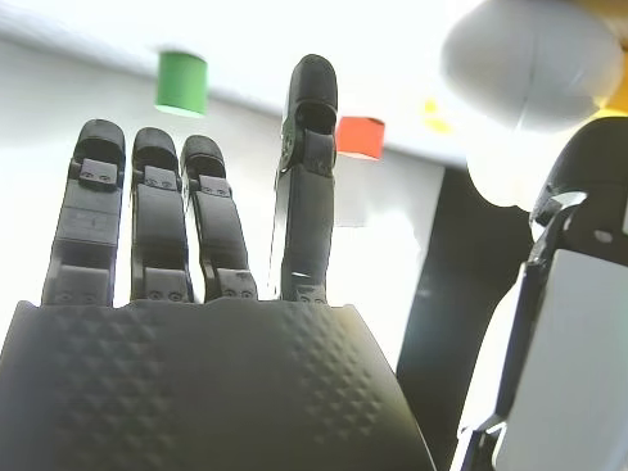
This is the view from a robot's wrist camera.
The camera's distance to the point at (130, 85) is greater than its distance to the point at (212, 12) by 12.8 cm.
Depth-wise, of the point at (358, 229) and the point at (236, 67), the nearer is the point at (236, 67).
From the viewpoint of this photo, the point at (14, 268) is 28.8 cm away.
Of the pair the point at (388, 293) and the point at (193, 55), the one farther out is the point at (388, 293).
